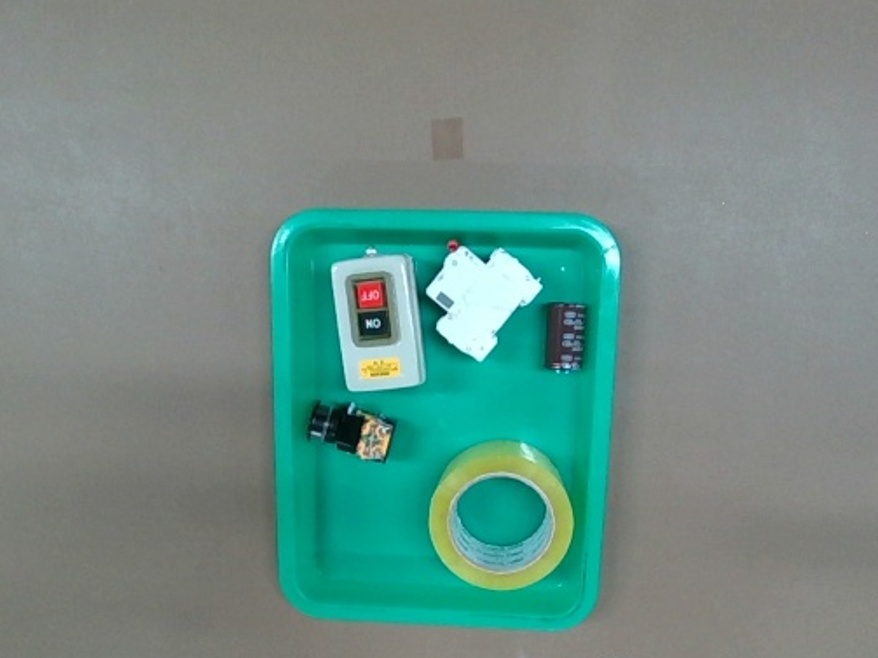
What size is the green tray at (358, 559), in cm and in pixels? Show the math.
Actual size ≈ 32.8 cm
Edge pixels: (440, 624), (446, 212)
Apparent size = √((446 − 440)² + (624 − 212)²) = 412 px
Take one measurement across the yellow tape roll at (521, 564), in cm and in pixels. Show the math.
Actual size ≈ 10.8 cm
Edge pixels: (433, 543), (564, 490)
Apparent size = √((564 − 433)² + (543 − 490)²) = 141 px
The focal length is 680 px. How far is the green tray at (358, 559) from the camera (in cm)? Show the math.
Depth = focal length × actual size ÷ apparent size = 680 × 32.8 ÷ 412 = 54.1 cm
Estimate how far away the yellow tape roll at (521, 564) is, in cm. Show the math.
Depth = focal length × actual size ÷ apparent size = 680 × 10.8 ÷ 141 = 52.1 cm
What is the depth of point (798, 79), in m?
0.484
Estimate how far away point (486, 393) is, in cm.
54.4
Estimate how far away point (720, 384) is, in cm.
52.9
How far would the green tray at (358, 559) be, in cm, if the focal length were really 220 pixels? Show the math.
Depth = focal length × actual size ÷ apparent size = 220 × 32.8 ÷ 412 = 17.5 cm
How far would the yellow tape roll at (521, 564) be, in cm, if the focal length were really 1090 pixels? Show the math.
Depth = focal length × actual size ÷ apparent size = 1090 × 10.8 ÷ 141 = 83.5 cm
